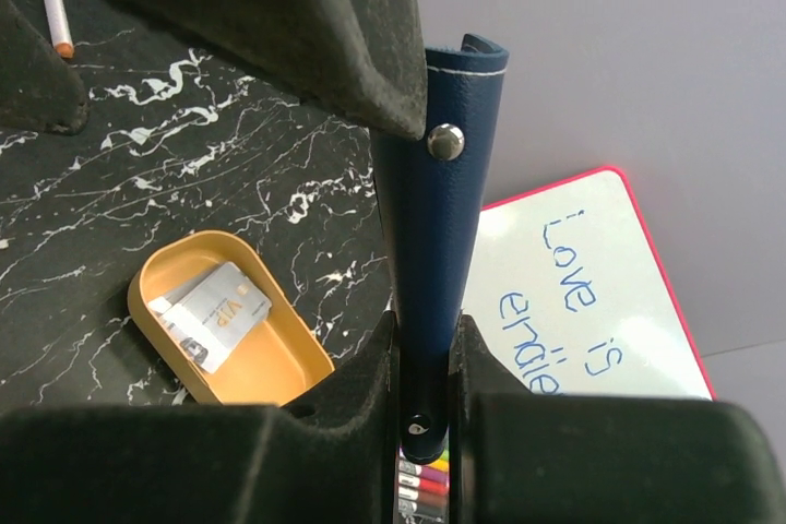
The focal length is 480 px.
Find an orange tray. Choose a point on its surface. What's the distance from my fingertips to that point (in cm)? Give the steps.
Where the fingertips would meet: at (429, 323), depth: about 14.9 cm
Orange tray: at (278, 362), depth: about 44.0 cm
Ahead = object depth - fingertip depth = 44.0 - 14.9 = 29.1 cm
Right of the fingertips: about -15.6 cm
Down from the fingertips: about 7.2 cm
Straight-line distance = sqrt(ahead^2 + right^2 + down^2) = sqrt(29.1^2 + (-15.6)^2 + 7.2^2) = 33.8 cm
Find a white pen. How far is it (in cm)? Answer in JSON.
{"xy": [60, 26], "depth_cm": 39.3}
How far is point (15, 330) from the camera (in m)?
0.317
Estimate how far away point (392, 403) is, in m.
0.077
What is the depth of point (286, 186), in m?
0.524
